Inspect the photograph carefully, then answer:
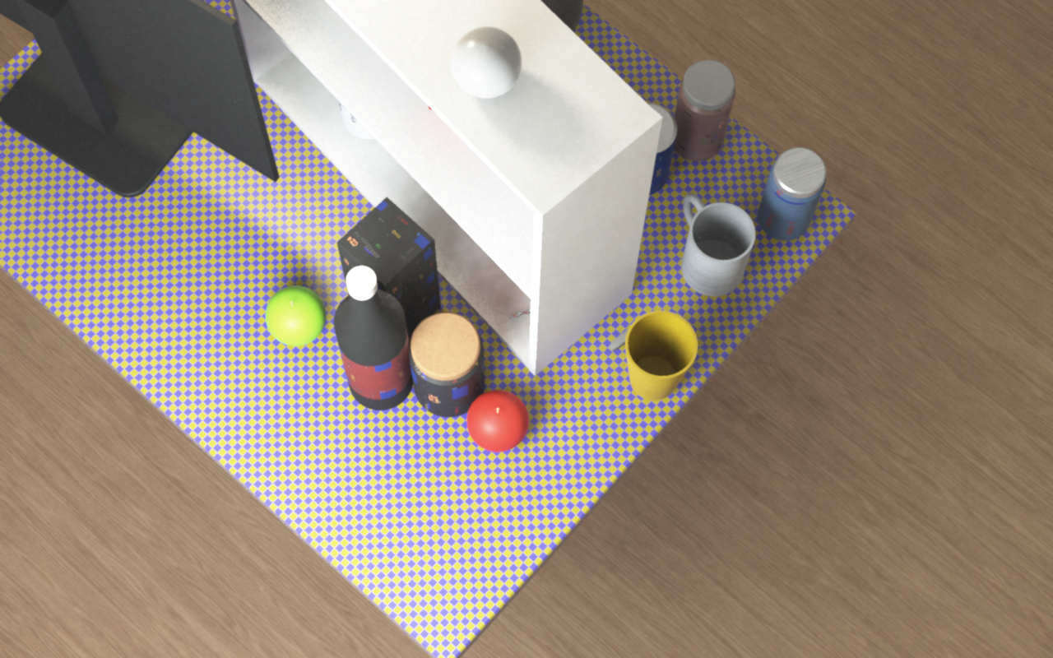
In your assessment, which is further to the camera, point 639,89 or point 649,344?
point 639,89

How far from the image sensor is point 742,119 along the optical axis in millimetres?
3026

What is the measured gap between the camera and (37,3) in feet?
6.273

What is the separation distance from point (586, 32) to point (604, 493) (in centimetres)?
59.7

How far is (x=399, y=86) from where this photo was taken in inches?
76.35

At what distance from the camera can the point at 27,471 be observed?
2.790 meters

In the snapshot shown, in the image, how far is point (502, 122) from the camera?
1.681 m

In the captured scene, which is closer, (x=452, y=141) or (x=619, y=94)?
(x=619, y=94)

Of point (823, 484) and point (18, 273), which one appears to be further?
point (823, 484)

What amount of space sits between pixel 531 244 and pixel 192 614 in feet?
3.660

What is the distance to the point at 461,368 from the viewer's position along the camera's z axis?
1.919 meters

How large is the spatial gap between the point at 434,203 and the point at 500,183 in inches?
9.61

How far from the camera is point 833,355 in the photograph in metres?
2.874

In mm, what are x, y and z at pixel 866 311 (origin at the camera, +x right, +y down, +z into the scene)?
(556, -29, 2902)

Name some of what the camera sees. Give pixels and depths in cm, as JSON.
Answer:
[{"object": "bottle", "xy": [373, 343], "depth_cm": 186.0}, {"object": "box", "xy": [396, 259], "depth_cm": 189.9}]

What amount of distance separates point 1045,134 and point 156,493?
5.230ft

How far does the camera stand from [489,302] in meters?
2.084

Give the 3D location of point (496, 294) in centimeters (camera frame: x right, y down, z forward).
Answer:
(-3.5, -4.1, 208.8)
